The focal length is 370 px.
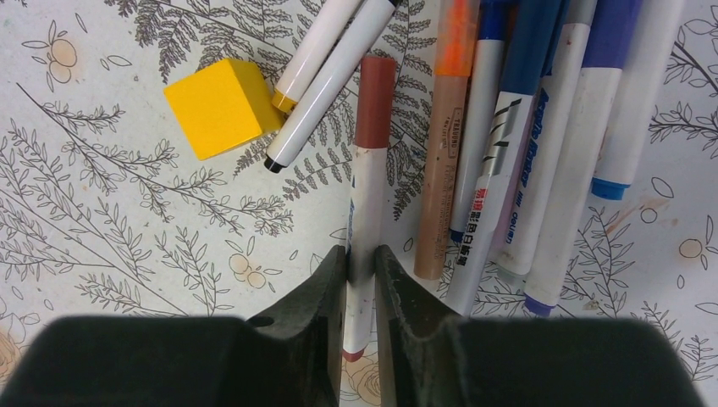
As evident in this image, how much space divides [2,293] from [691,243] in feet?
1.002

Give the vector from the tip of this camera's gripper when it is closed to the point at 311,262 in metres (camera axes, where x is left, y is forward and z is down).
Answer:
(0.021, 0.007, 0.005)

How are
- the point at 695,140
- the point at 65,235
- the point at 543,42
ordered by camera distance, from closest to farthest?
the point at 543,42, the point at 695,140, the point at 65,235

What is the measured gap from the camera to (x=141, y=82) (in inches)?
5.51

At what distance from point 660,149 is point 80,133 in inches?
8.84

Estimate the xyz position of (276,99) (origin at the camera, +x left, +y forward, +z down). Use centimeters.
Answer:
(3.1, 12.9, -3.8)

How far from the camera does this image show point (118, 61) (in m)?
0.138

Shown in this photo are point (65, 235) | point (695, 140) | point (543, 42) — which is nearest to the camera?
point (543, 42)

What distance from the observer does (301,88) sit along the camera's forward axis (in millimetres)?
127

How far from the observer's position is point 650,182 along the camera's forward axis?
13.5 cm

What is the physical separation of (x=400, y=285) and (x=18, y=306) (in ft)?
0.646

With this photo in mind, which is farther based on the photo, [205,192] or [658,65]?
[205,192]

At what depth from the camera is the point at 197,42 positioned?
0.134m

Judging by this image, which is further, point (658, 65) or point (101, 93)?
point (101, 93)

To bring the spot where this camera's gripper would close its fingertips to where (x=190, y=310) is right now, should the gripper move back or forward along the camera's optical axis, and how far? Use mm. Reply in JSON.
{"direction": "forward", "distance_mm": 20}

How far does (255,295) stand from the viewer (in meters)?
0.164

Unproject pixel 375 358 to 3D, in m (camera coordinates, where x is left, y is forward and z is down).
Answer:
(-0.006, 0.169, 0.069)

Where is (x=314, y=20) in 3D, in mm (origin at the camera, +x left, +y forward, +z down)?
(16, 122, -63)

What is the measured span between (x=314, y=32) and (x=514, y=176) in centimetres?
8.5

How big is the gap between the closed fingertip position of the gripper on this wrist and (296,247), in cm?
2.8

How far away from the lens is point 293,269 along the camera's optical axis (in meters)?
0.158

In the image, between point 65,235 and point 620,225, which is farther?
point 65,235

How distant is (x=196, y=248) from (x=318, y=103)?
0.278ft

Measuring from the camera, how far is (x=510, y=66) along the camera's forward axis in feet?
0.360

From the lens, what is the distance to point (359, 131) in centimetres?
12.8

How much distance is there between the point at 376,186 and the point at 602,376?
4.13 inches

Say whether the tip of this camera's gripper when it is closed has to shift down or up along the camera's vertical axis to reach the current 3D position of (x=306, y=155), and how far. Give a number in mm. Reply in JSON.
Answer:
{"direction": "up", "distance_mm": 39}
